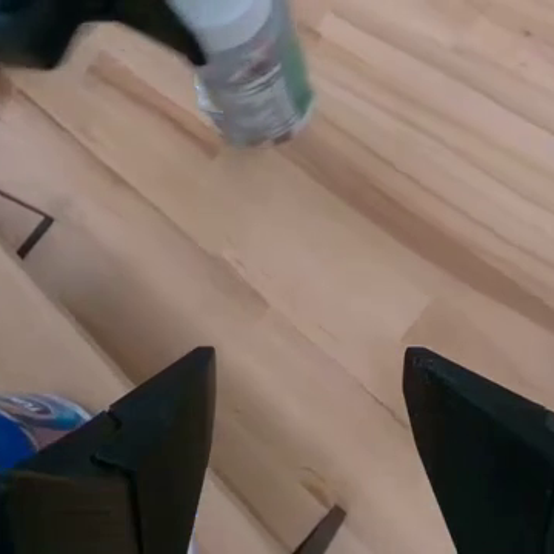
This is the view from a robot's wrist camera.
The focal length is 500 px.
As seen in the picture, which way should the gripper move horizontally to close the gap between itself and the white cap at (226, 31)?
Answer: left
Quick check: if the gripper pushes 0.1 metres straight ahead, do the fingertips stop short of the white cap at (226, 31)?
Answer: yes
